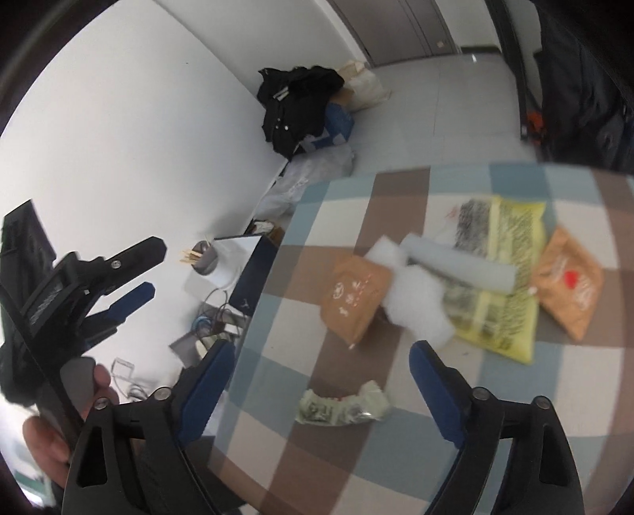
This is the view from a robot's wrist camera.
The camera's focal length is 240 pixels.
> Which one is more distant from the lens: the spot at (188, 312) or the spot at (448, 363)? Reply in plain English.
Of the two, the spot at (188, 312) and the spot at (448, 363), the farther is the spot at (188, 312).
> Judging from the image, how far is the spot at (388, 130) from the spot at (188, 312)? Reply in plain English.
The Euclidean distance from the spot at (388, 130) to the spot at (188, 312) measures 123.7 centimetres.
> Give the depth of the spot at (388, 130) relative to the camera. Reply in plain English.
The depth of the spot at (388, 130) is 101.3 centimetres.
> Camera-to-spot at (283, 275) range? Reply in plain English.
Looking through the camera, the spot at (283, 275) is about 26.4 centimetres away.
